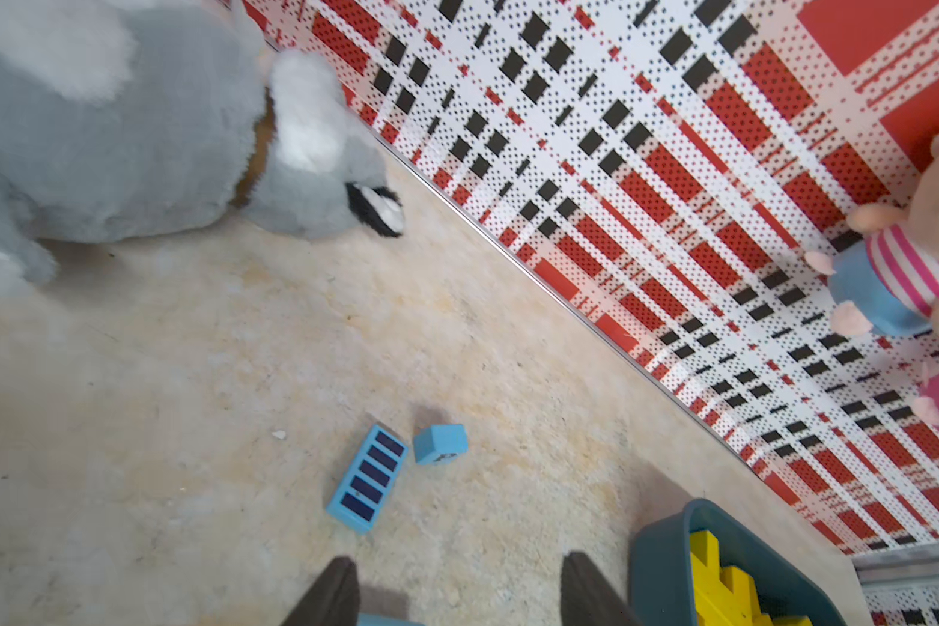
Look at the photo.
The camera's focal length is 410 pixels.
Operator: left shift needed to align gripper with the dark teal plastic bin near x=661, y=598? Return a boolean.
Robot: false
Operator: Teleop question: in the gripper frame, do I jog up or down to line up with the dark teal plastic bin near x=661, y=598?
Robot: down
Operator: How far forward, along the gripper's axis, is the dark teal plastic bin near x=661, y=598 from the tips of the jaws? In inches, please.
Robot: approx. 5 in
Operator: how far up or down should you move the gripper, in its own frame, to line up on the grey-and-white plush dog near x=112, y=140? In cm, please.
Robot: 8 cm up
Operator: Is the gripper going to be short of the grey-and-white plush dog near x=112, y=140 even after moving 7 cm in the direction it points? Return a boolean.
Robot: true
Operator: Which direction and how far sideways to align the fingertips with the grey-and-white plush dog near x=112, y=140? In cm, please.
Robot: 16 cm to the left
